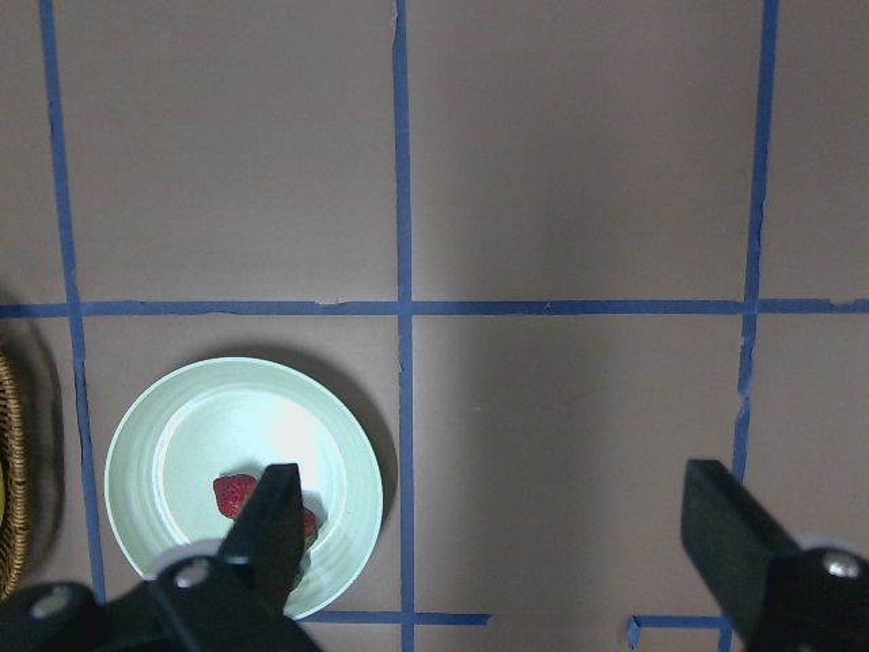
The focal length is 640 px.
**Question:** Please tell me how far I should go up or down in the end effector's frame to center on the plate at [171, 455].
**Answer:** In the gripper's own frame, the vertical correction needed to align with the plate at [171, 455] is 117 mm down.

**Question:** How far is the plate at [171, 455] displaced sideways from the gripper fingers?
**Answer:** The side offset from the fingertips to the plate at [171, 455] works out to 216 mm to the left.

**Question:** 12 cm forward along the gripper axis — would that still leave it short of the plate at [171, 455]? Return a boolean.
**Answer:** true

